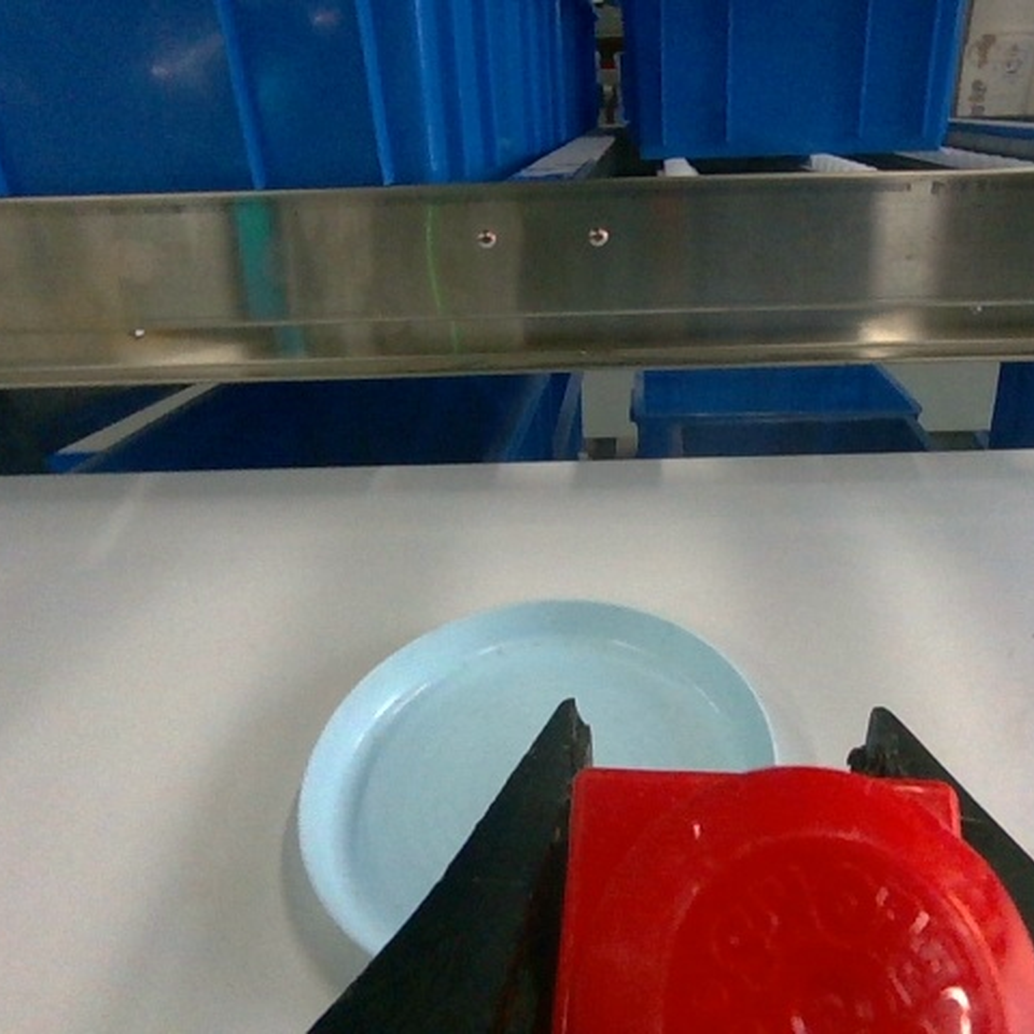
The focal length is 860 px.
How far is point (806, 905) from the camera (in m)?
0.061
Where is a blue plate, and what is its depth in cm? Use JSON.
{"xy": [427, 737], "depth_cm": 36.8}
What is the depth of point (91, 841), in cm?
33.8
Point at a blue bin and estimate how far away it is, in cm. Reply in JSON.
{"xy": [724, 76], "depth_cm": 85.1}
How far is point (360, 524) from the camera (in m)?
0.507
